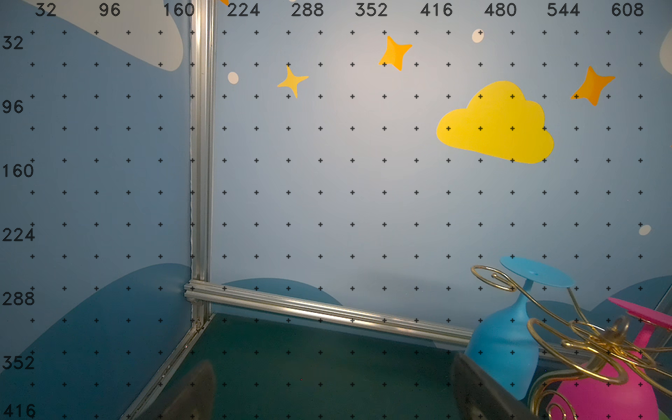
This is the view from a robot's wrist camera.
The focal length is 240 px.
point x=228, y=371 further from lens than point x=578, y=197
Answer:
Nope
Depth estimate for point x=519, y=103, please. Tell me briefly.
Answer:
Roughly 469 mm from the viewpoint.
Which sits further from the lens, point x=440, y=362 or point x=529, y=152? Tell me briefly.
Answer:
point x=440, y=362
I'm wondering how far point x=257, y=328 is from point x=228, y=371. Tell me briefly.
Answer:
Roughly 115 mm in a straight line.
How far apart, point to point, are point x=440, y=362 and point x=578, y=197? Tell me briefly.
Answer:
Somewhere around 470 mm.
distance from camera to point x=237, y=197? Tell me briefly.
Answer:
I'd say 533 mm.
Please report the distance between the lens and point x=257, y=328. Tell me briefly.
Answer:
558 mm from the camera.
